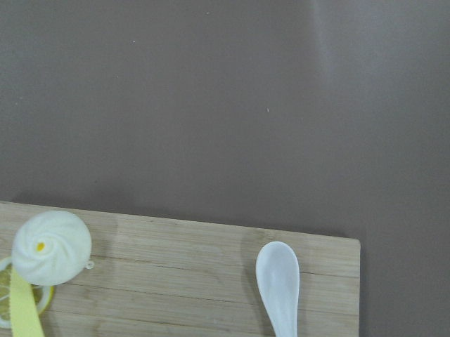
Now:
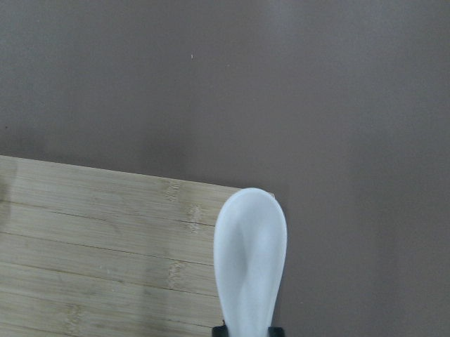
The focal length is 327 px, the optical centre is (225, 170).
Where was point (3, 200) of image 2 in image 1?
[106, 256]
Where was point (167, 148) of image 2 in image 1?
[254, 199]
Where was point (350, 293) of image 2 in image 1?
[431, 328]
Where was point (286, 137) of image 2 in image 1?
[361, 186]
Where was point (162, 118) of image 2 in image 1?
[246, 170]
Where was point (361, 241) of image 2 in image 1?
[436, 279]
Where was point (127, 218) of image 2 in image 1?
[228, 269]
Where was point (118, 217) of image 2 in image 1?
[219, 268]
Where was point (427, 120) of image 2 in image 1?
out of view
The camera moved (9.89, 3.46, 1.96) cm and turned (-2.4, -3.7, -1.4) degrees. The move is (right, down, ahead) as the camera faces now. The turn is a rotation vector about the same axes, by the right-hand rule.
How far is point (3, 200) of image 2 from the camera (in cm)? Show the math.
Same point in image 1: (106, 256)
Lens distortion: small
With the camera's turn undone = (106, 256) rotated by (2.4, 3.7, 1.4) degrees = (129, 237)
Parallax in x = 129 - 3 = 126 px
Pixels from centre = 129 - 225 = -96 px
Depth = (focal length × move right - pixels from centre × move ahead) / parallax = (327 × 9.89 - (-96) × 1.96) / 126 = (3234.03 - (-188.16)) / 126 = 3422.19 / 126 = 27.2 cm
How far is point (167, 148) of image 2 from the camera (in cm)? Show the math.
Same point in image 1: (254, 199)
Lens distortion: small
With the camera's turn undone = (254, 199) rotated by (2.4, 3.7, 1.4) degrees = (275, 186)
Parallax in x = 275 - 167 = 108 px
Pixels from centre = 275 - 225 = 50 px
Depth = (focal length × move right - pixels from centre × move ahead) / parallax = (327 × 9.89 - 50 × 1.96) / 108 = (3234.03 - 98) / 108 = 3136.03 / 108 = 29.0 cm
